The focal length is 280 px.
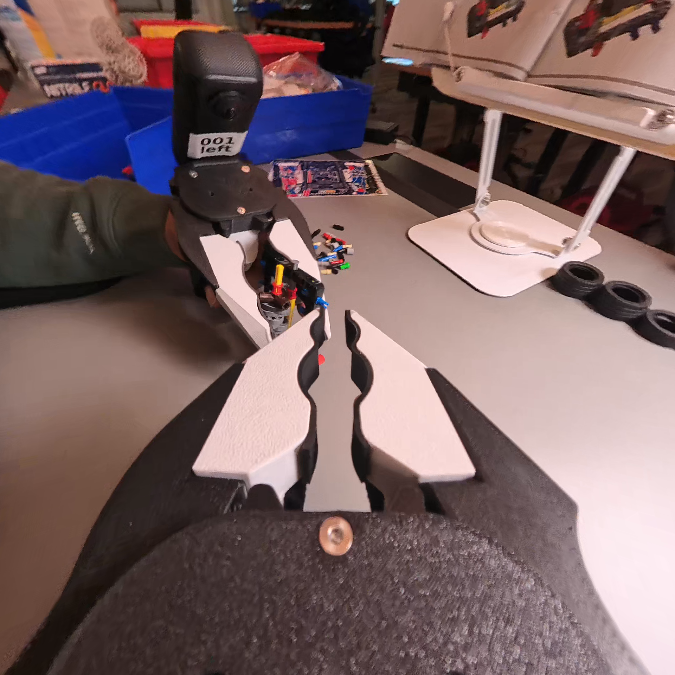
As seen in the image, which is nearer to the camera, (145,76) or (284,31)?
(145,76)

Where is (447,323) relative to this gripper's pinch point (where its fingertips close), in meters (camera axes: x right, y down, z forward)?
(0.113, 0.001, 0.138)

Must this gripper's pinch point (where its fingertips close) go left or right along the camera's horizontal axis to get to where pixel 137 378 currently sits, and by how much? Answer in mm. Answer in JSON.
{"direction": "left", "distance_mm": 170}

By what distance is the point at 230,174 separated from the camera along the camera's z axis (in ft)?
0.723

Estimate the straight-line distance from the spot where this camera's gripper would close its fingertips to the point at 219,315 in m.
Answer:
0.185

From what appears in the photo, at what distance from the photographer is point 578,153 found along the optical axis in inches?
108.66

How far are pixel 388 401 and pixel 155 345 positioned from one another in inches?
10.28

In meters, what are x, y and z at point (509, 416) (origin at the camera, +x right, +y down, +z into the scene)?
(0.137, 0.063, 0.226)

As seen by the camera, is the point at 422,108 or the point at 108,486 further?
the point at 422,108

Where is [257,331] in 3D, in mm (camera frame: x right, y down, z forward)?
(-55, -4, 196)

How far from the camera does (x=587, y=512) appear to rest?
0.184 metres

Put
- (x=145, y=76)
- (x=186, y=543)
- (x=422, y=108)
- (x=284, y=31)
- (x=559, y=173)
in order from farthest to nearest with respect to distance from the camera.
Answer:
(x=284, y=31)
(x=559, y=173)
(x=422, y=108)
(x=145, y=76)
(x=186, y=543)

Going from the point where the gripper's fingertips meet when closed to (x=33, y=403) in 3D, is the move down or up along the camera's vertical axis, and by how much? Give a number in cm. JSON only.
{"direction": "down", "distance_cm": 6.7}

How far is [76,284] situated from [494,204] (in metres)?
0.571

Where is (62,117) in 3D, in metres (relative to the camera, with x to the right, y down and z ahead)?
(-0.433, -0.346, 0.446)

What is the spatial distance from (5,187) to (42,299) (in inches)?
4.17

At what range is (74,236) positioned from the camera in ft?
0.846

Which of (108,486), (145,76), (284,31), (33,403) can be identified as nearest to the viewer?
(108,486)

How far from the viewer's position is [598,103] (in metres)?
0.220

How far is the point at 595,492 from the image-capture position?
0.192 m

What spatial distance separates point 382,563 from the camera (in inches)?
1.82

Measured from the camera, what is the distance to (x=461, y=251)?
37.0 cm

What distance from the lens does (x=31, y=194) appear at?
24.5cm

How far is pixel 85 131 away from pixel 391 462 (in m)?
0.716

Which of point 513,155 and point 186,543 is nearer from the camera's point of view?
point 186,543

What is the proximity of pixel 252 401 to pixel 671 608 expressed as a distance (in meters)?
0.256

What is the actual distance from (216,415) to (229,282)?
14.0 centimetres
